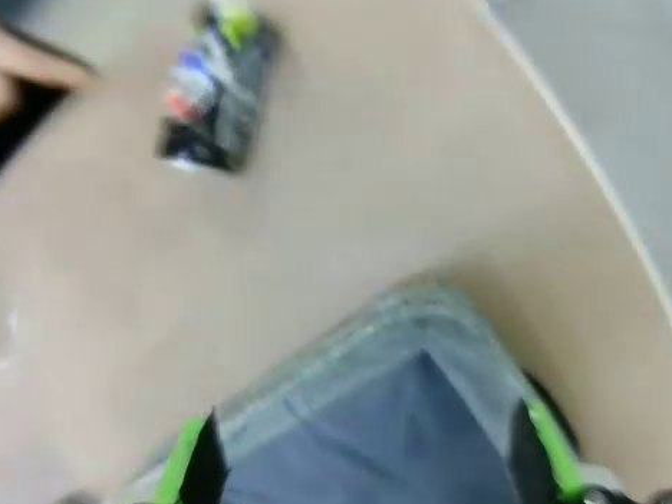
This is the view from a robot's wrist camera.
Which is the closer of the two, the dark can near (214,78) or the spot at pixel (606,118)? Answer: The dark can near (214,78).
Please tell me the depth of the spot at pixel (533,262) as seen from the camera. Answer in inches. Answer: About 12.0 in.
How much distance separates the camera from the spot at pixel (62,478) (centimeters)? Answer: About 39.9 cm.
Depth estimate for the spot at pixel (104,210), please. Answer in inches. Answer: About 14.6 in.
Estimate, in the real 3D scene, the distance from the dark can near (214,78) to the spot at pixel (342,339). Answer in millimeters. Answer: About 180 mm.
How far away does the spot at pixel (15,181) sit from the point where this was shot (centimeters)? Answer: About 39.4 cm.
